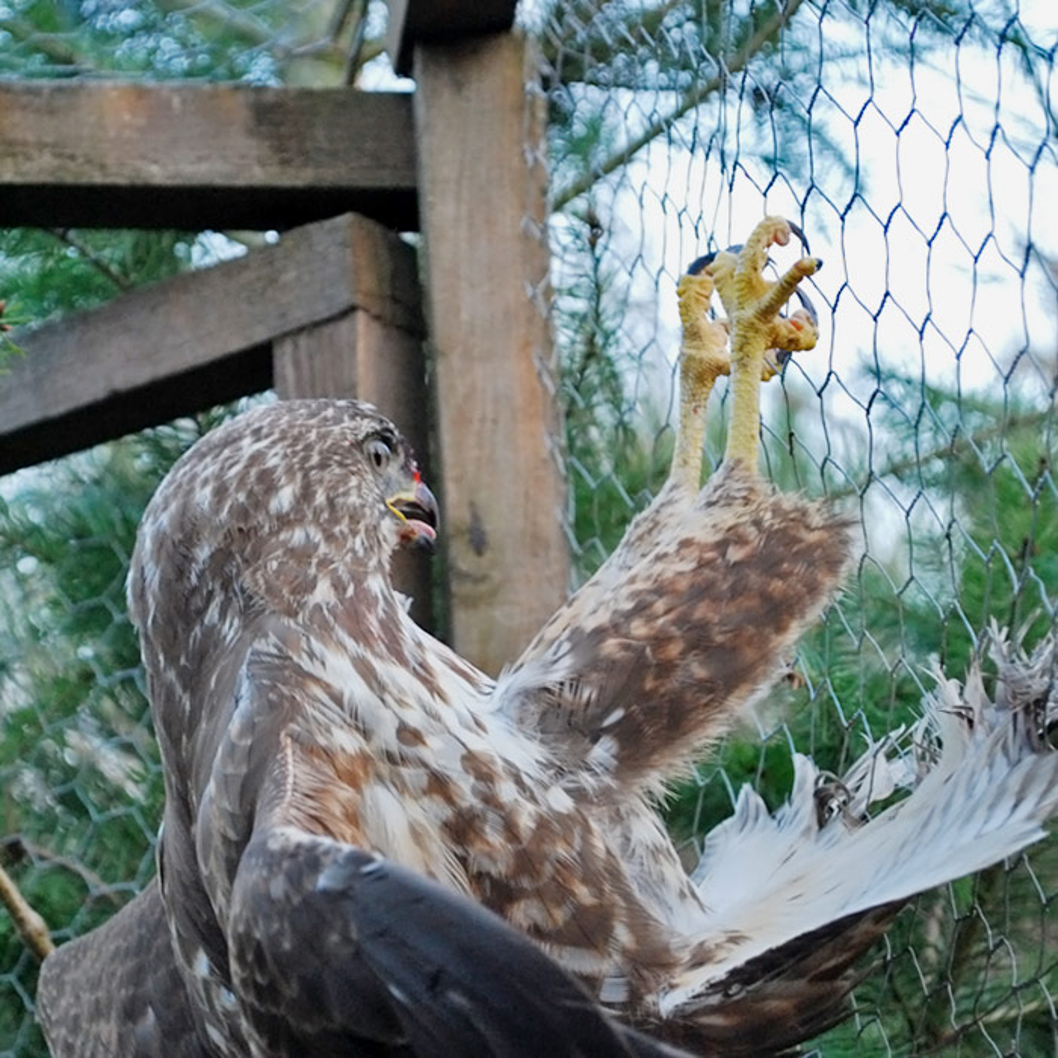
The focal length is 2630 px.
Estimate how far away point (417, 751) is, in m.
1.439
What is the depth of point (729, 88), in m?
1.602
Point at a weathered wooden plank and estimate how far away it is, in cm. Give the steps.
Pixel: (491, 343)
Edge pixels: (469, 44), (505, 661)
Apparent span = √((505 - 469)² + (661 - 44)²) = 618 px
Actual span ≈ 40.0 cm
Distance = focal length × actual span / apparent span = 2630 × 40.0 / 618 = 170.2 cm
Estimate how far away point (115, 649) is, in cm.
204.9
